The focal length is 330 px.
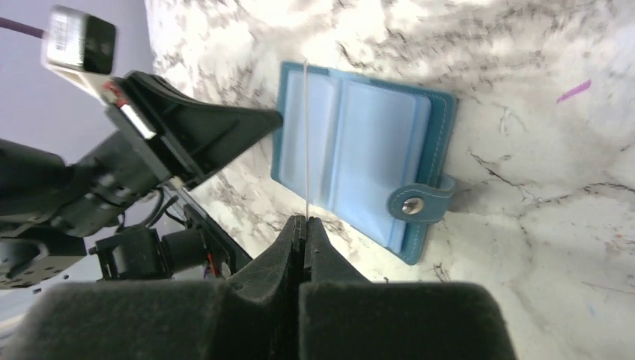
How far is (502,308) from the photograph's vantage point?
165 mm

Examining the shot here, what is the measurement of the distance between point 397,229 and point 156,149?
7.46 inches

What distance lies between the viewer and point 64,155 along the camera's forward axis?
2.002 ft

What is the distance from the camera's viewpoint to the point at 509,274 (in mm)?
159

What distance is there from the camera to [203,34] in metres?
0.395

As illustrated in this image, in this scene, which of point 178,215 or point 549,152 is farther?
point 178,215

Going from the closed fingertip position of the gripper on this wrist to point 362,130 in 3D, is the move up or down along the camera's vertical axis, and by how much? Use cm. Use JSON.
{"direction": "up", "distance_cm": 5.2}

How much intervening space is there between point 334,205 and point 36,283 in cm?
28.9

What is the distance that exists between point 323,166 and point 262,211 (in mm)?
142

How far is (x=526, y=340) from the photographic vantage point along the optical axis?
0.158 meters

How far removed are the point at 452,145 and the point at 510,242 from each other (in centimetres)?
5.5

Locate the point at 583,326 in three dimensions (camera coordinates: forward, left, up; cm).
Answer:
(13.8, -11.4, -6.2)

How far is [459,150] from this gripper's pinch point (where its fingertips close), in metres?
0.087

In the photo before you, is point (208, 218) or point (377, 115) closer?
point (377, 115)

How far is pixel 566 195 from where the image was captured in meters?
0.134

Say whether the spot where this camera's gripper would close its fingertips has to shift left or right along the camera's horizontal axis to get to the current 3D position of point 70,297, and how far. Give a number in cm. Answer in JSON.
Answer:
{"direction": "left", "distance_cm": 2.0}

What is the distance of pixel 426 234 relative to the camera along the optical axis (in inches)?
7.59

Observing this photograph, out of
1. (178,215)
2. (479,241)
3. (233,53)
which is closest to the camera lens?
(479,241)

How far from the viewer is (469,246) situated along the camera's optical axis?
172 mm

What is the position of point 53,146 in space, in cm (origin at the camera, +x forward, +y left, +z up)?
(59.6, 49.3, 6.5)

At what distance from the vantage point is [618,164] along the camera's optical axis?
11.9cm

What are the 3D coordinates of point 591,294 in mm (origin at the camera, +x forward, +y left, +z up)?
(133, -113, -47)

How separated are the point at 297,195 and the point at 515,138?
0.620ft

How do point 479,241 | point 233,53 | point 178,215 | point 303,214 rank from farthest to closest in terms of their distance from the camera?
point 178,215, point 233,53, point 303,214, point 479,241

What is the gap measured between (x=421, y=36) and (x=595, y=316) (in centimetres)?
15.1

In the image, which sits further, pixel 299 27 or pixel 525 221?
pixel 299 27

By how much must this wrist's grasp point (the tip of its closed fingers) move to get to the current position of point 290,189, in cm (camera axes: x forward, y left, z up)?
(13.5, 1.9, 1.2)
